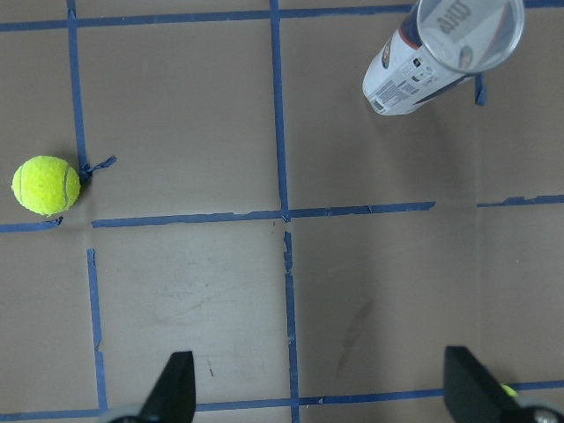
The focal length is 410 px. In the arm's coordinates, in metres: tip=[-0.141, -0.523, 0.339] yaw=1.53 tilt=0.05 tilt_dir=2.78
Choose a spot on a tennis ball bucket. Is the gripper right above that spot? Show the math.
Tennis ball bucket: at (410, 75)
Going straight down, the gripper lands at: (290, 243)
Error right in the picture ≈ 0.104 m
Error up in the picture ≈ 0.167 m
Picture right, in the arm's axes = (cos(yaw), sin(yaw)) = (cos(1.53), sin(1.53)) = (0.041, 0.999)
Picture up, in the arm's axes = (-sin(yaw), cos(yaw)) = (-0.999, 0.041)
Move = error right * picture right + error up * picture up = 0.104 * (0.041, 0.999) + 0.167 * (-0.999, 0.041) = (-0.163, 0.111) m
Goal = tip + move = (-0.141, -0.523) + (-0.163, 0.111) = (-0.304, -0.412) m
Distance to move = sqrt((-0.163)^2 + 0.111^2) = 0.197 m
Lined up (within 0.02 m)? 0.197 >= 0.02, so no
